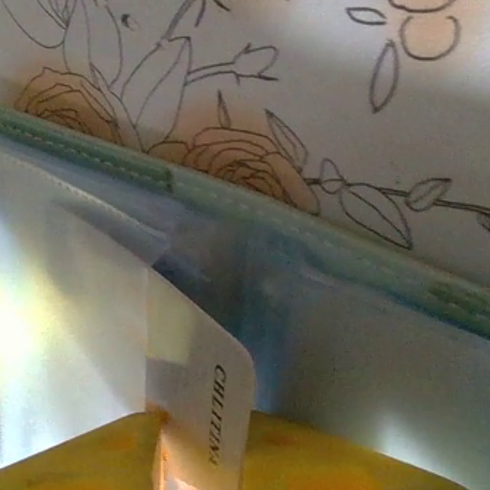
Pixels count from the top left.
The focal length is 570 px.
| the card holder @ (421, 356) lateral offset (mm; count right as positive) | 30 |
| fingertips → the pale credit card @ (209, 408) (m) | 0.01 |
